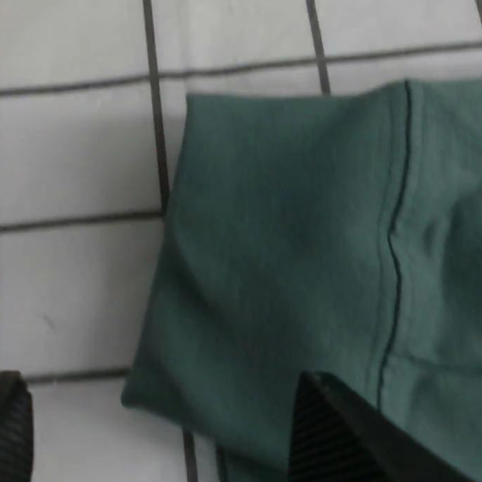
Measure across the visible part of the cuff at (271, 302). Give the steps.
Actual size: about 10.1 cm
Opposite edges: (238, 454), (317, 97)
Size in the image = sqrt((317 - 238)^2 + (454 - 97)^2) = 366 px
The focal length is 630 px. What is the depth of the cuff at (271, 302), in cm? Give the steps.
Distance = focal length * actual size / size in the image = 630 * 10.1 / 366 = 17.4 cm
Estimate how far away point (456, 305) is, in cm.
16.2
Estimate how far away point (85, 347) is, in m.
0.165
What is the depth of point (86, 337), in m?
0.166
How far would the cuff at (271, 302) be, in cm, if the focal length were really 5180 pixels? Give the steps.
Distance = focal length * actual size / size in the image = 5180 * 10.1 / 366 = 142.9 cm
